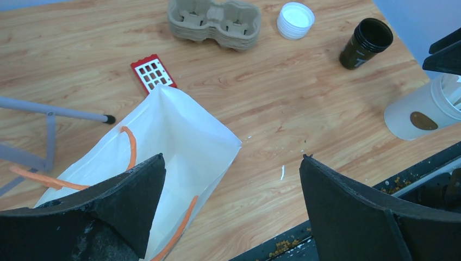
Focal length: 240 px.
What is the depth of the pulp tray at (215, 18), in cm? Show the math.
True size: about 20.6 cm
Edge pixels: (169, 25), (260, 25)
Size in the image = 260 - 169 = 91 px
Distance = focal length * true size / size in the image = 240 * 20.6 / 91 = 54.3 cm
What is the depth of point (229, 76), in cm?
58.0
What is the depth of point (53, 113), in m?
0.34
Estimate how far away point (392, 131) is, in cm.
59.7
